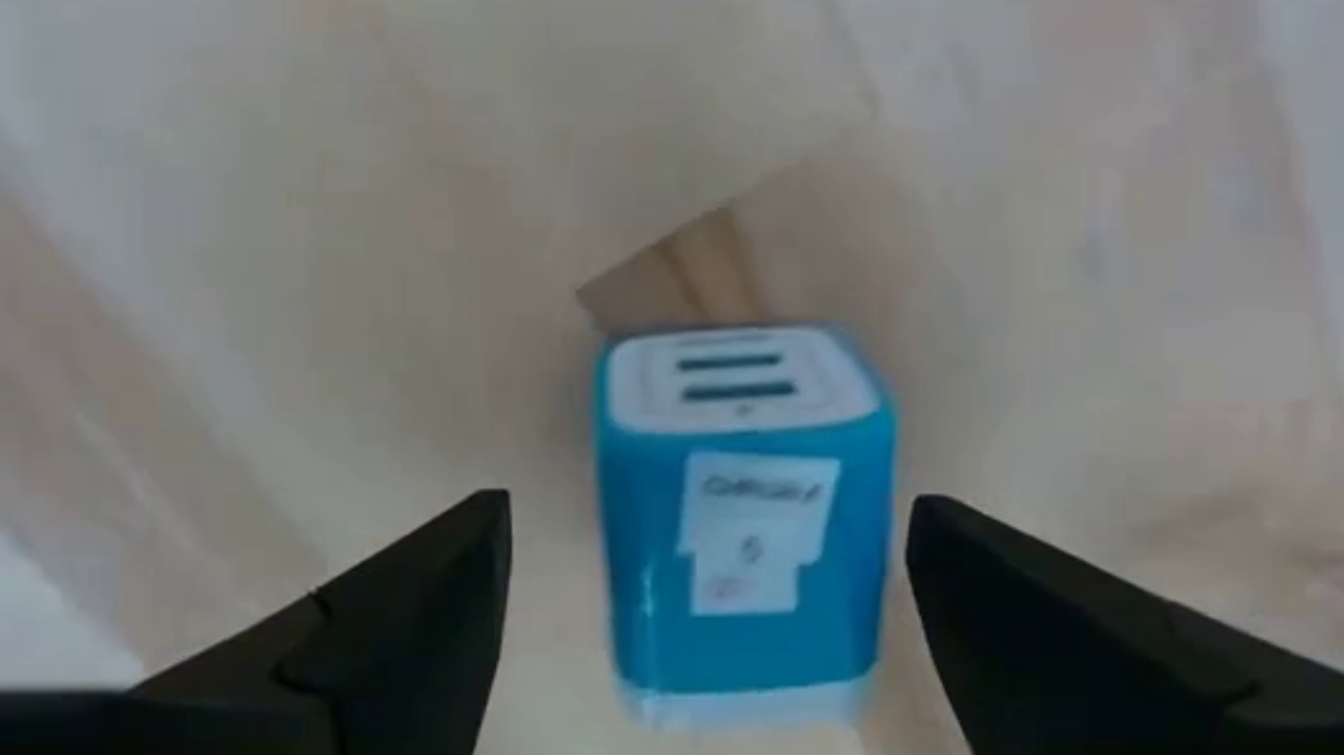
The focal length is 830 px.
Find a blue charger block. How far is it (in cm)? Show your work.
Location: (746, 418)
Edge pixels: (603, 533), (889, 519)
Size in the image = √((889 − 603)² + (533 − 519)²) = 286 px
True size ≈ 3.0 cm
Distance = focal length × true size ÷ size in the image = 830 × 3.0 ÷ 286 = 8.7 cm
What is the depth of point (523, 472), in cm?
11.4
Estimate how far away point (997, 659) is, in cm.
8.4
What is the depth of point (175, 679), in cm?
6.0
